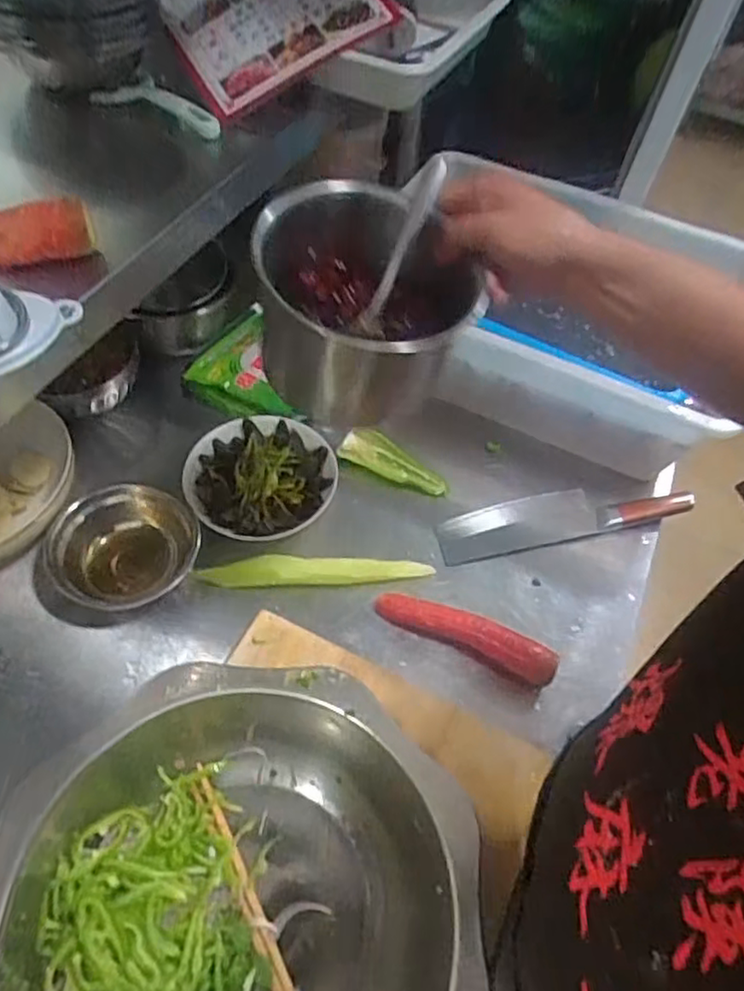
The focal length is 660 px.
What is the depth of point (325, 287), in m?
0.41
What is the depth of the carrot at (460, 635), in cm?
67.9
